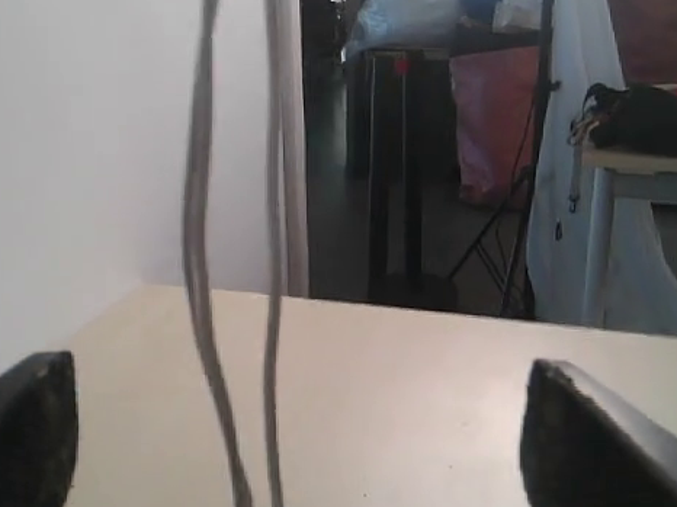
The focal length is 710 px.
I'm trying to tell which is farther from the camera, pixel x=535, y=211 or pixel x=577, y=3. Of the pair pixel x=535, y=211 and pixel x=577, y=3, the one farther out is pixel x=535, y=211.
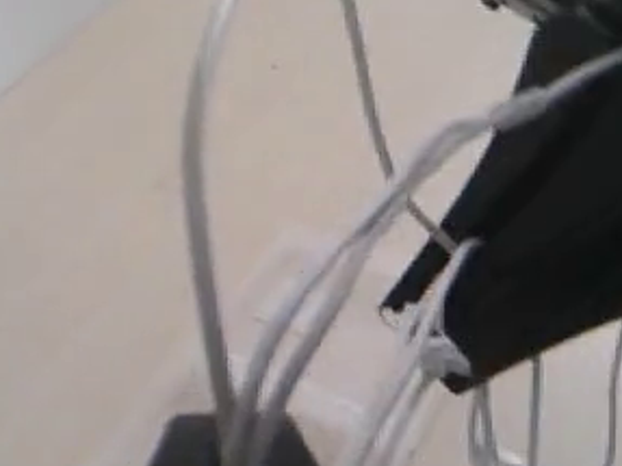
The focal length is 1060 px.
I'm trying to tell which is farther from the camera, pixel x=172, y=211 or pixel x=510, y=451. Of the pair pixel x=172, y=211 and pixel x=510, y=451, the one farther out is pixel x=172, y=211.
